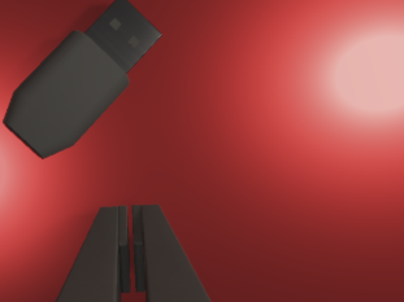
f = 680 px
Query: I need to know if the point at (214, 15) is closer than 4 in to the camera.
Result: No.
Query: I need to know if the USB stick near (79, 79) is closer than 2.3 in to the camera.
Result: No.
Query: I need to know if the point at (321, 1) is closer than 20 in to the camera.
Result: Yes.
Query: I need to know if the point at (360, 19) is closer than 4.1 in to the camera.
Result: No.
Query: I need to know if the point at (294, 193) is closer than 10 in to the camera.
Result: Yes.
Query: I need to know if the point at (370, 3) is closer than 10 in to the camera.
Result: Yes.
